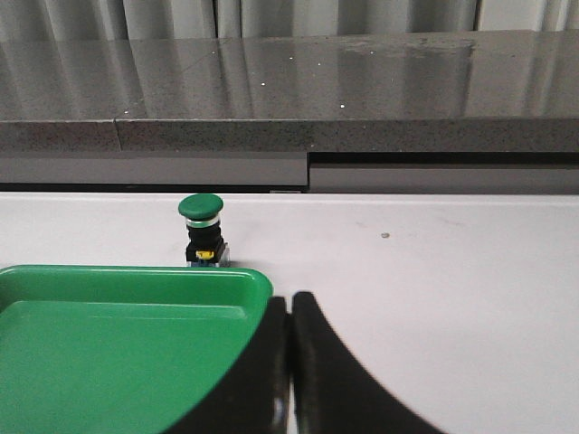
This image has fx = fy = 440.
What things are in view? A green tray, a small black object with a round green top, a dark pointed gripper, a white surface and a grey stone-like slab are in view.
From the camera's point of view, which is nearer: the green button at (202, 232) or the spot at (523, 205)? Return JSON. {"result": "green button at (202, 232)"}
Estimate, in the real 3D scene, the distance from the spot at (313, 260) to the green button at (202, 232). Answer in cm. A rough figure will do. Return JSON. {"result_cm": 12}
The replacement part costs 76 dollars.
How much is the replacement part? The replacement part costs 76 dollars.
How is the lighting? Bright and even
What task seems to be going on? Unclear, perhaps moving a small object to or from a tray
